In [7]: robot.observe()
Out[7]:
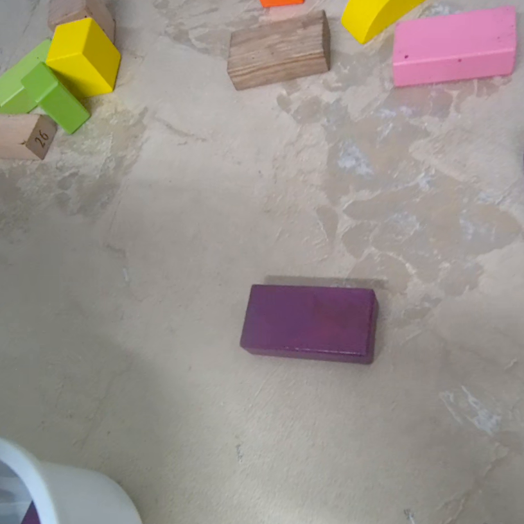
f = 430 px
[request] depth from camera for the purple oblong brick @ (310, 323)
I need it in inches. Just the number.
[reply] 7.6
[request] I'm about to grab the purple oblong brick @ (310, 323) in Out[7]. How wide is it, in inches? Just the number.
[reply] 1.2
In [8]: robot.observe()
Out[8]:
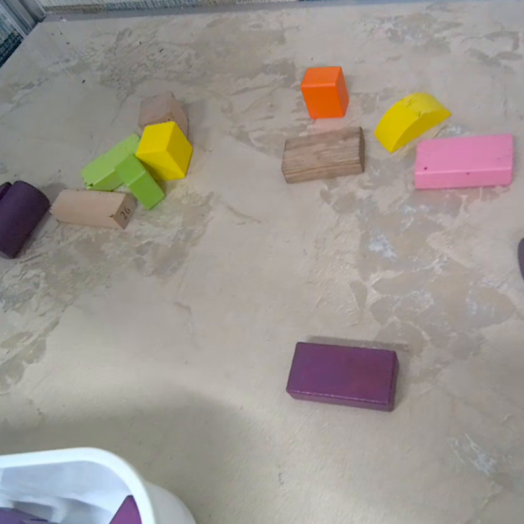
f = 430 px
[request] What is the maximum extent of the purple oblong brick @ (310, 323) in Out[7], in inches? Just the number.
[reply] 2.4
